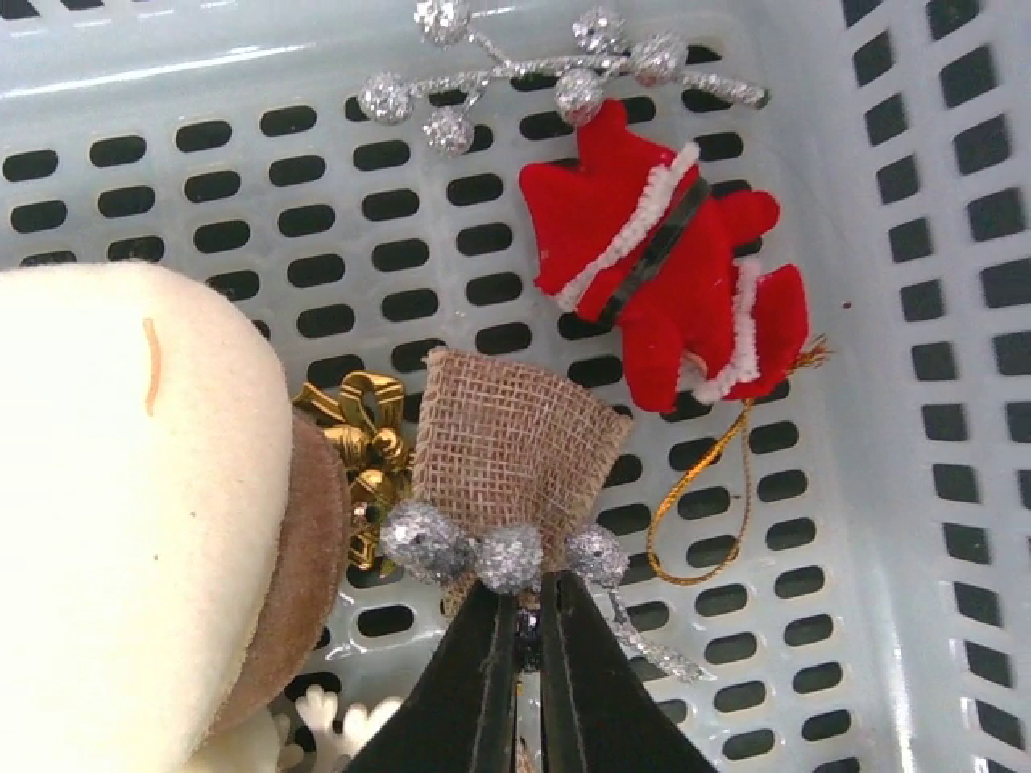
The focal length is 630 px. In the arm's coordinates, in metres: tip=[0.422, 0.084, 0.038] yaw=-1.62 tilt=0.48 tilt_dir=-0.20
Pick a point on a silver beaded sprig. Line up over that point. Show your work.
Silver beaded sprig: pixel (656, 60)
Going straight down, the gripper lands at: (527, 607)
Error right in the picture: about 0.022 m
Error up in the picture: about 0.086 m
Picture right, in the arm's axes = (cos(yaw), sin(yaw)) = (cos(-1.62), sin(-1.62)) = (-0.049, -0.999)
Picture up, in the arm's axes = (-sin(yaw), cos(yaw)) = (0.999, -0.049)
Move = error right * picture right + error up * picture up = 0.022 * (-0.049, -0.999) + 0.086 * (0.999, -0.049) = (0.085, -0.026) m
Goal = tip + move = (0.422, 0.084) + (0.085, -0.026) = (0.507, 0.058) m
Length of the move = sqrt(0.085^2 + (-0.026)^2) = 0.089 m
Lined up already (within 0.02 m)? 0.089 >= 0.02, so no
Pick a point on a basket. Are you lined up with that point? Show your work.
Basket: pixel (190, 136)
Going straight down, the gripper lands at: (527, 607)
Error right in the picture: about -0.060 m
Error up in the picture: about 0.080 m
Picture right, in the arm's axes = (cos(yaw), sin(yaw)) = (cos(-1.62), sin(-1.62)) = (-0.049, -0.999)
Picture up, in the arm's axes = (-sin(yaw), cos(yaw)) = (0.999, -0.049)
Move = error right * picture right + error up * picture up = -0.060 * (-0.049, -0.999) + 0.080 * (0.999, -0.049) = (0.083, 0.056) m
Goal = tip + move = (0.422, 0.084) + (0.083, 0.056) = (0.505, 0.140) m
Length of the move = sqrt(0.083^2 + 0.056^2) = 0.100 m
Lined up (within 0.02 m)? 0.100 >= 0.02, so no
